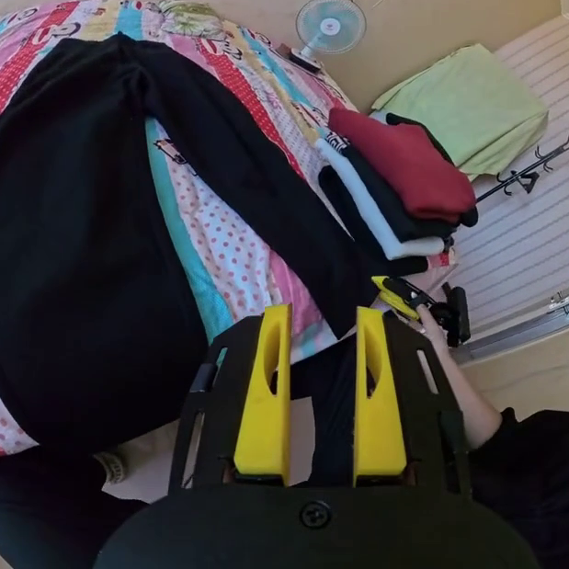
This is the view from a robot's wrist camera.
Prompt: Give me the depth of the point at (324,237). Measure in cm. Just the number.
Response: 38.7

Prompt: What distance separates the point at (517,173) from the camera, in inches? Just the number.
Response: 47.0

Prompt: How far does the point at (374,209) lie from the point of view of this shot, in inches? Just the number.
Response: 18.3

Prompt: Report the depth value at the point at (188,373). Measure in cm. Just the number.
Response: 23.6

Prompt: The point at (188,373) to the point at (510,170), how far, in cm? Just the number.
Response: 211.5

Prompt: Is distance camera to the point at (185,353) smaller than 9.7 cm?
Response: no

